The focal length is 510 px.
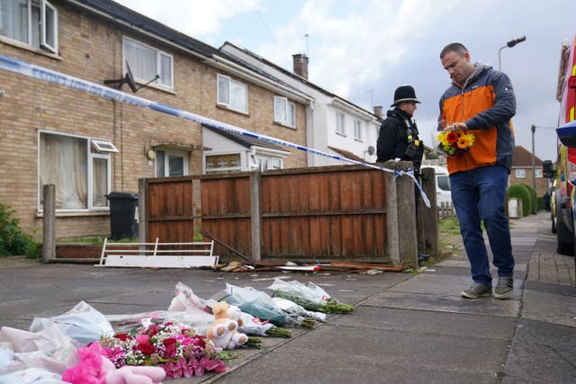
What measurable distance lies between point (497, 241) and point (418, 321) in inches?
48.5

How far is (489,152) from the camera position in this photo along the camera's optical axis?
4.30 meters

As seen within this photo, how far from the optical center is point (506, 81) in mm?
4375

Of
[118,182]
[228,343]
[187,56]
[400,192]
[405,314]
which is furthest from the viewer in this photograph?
[187,56]

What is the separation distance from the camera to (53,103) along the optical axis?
1129cm

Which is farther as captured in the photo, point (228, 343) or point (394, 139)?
point (394, 139)

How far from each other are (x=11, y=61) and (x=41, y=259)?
780cm

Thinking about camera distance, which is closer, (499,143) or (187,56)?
(499,143)

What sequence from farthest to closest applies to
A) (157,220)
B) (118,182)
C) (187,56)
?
1. (187,56)
2. (118,182)
3. (157,220)

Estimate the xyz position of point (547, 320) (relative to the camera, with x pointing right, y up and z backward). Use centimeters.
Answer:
(183, -91, -360)

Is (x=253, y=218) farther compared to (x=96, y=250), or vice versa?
(x=96, y=250)

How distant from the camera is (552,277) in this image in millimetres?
5902

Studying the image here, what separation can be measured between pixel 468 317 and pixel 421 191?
3198 mm

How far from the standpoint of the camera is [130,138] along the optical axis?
1322 cm

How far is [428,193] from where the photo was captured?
7.62 m

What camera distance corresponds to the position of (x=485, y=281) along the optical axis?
14.7ft

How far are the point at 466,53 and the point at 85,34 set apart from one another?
10.3 meters

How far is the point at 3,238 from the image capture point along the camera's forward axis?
9867 mm

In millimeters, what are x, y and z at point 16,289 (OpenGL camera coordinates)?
(-3086, -1105, -5805)

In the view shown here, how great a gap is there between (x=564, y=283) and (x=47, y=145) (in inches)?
406

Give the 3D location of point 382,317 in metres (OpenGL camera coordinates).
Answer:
(0.69, -0.92, -3.73)

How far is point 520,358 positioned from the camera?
2.71 metres

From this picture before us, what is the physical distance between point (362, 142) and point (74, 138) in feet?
65.5
